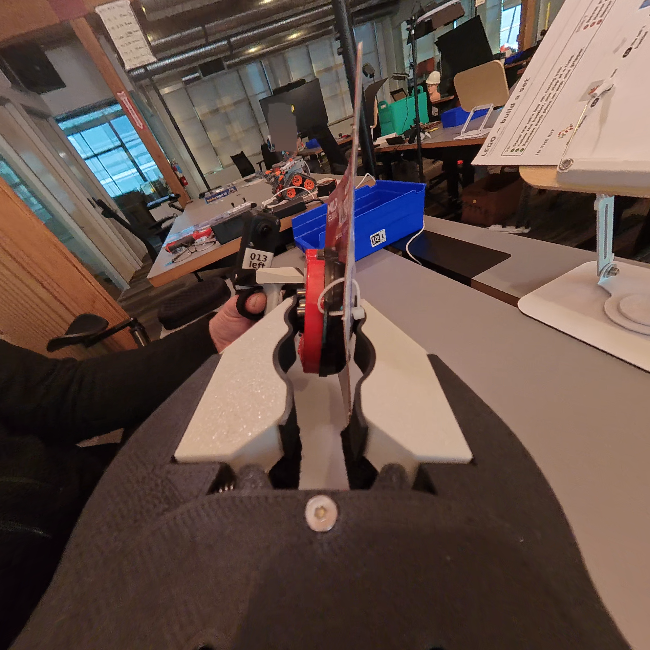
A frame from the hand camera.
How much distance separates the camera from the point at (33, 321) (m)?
0.62 metres
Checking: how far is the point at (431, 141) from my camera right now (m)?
2.00 metres
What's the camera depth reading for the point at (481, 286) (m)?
0.46 metres
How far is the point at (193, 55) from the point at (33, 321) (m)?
6.48 metres
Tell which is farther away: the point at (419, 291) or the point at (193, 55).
The point at (193, 55)
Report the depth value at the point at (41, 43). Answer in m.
3.87 metres
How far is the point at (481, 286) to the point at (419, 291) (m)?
0.10 metres
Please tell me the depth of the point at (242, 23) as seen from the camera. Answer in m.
4.34 metres
